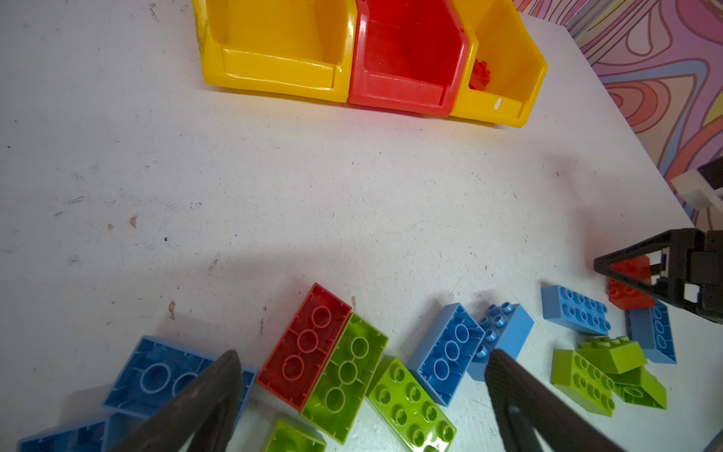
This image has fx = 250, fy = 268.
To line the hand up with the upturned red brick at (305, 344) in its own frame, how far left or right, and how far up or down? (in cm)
3.8 centimeters to the left, 5.8 centimeters down
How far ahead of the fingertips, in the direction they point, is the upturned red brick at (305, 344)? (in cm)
~5.7 centimeters
